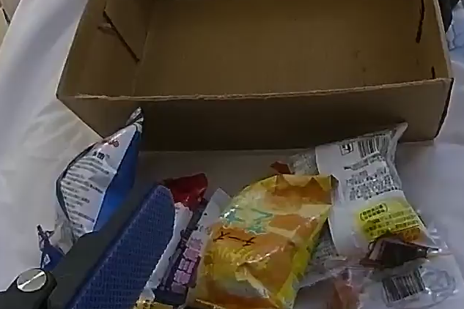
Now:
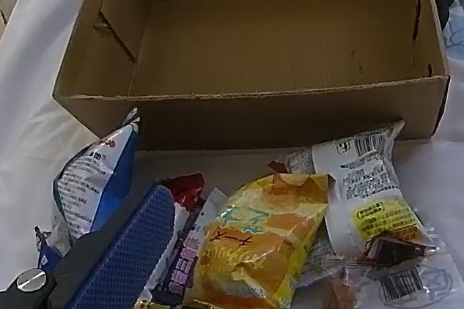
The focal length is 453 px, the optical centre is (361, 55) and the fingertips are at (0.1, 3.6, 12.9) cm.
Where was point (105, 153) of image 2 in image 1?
[108, 153]
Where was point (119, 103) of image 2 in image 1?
[123, 103]
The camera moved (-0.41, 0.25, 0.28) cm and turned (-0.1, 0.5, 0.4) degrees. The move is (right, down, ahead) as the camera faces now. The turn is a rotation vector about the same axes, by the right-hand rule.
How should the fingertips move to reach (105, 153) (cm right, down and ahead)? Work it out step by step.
Match in image 1: (108, 153)
Lens distortion: too large to triangulate
Estimated depth ≈ 25.5 cm
Right of the camera ≈ -16.6 cm
Down from the camera ≈ 6.4 cm
Offset = (right, down, depth) − fingertips = (-16.6, 6.4, 25.5) − (0.1, 3.6, 12.9) = (-16.7, 2.8, 12.6) cm
Between the fingers? no
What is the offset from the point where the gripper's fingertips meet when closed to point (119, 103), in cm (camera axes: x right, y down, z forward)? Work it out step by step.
Match in image 1: (123, 103)
Lens distortion: too large to triangulate
Estimated depth ≈ 27.2 cm
Right of the camera ≈ -16.2 cm
Down from the camera ≈ 3.3 cm
Offset = (right, down, depth) − fingertips = (-16.2, 3.3, 27.2) − (0.1, 3.6, 12.9) = (-16.3, -0.3, 14.3) cm
Between the fingers? no
